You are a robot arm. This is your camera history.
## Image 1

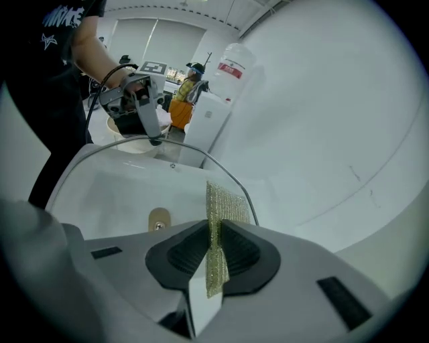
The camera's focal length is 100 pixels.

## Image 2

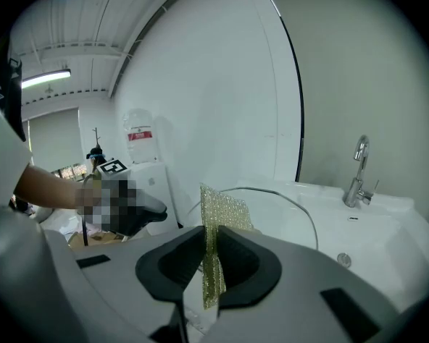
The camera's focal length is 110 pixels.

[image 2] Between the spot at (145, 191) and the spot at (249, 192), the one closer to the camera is the spot at (249, 192).
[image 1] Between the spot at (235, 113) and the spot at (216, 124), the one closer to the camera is the spot at (235, 113).
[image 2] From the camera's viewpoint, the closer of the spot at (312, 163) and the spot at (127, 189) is the spot at (127, 189).
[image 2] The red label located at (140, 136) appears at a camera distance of 0.77 m.
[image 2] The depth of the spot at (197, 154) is 0.72 m.
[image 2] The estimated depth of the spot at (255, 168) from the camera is 0.52 m.
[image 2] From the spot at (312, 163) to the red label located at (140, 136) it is 1.19 m.
